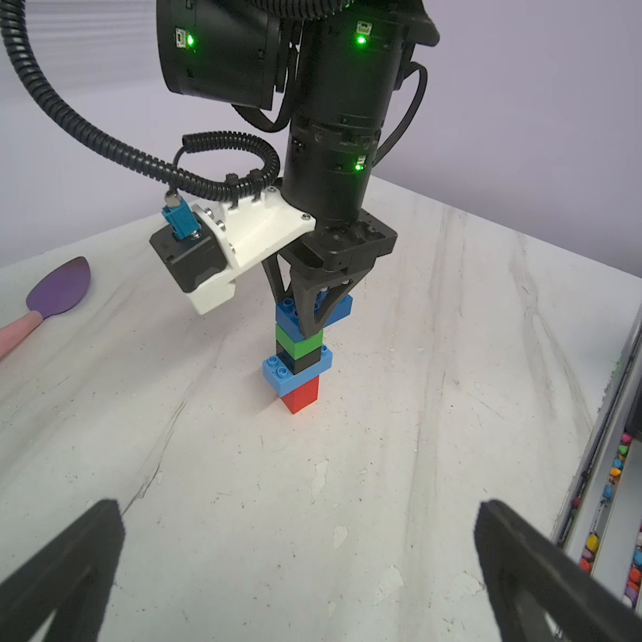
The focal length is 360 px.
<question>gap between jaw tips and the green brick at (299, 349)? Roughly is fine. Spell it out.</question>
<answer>twenty-two centimetres</answer>
